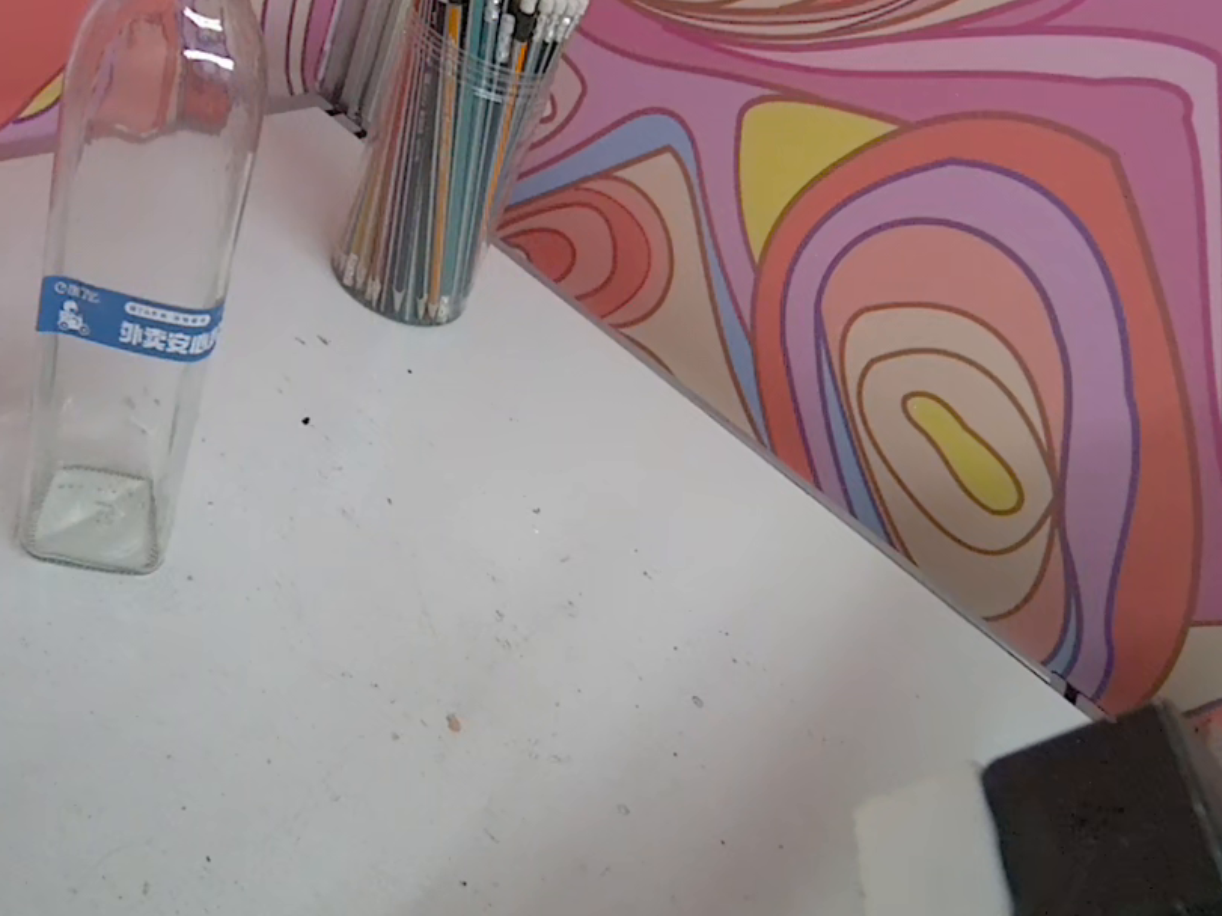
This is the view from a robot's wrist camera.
> Does the pencil cup located at 466,95 fit in 5.5 inches of space side to side?
Yes
> checking depth order, the blue label located at 94,314 or the pencil cup located at 466,95 nearer the camera?
The blue label
> How long is the pencil cup located at 466,95 physically, in inches?
6.0 inches
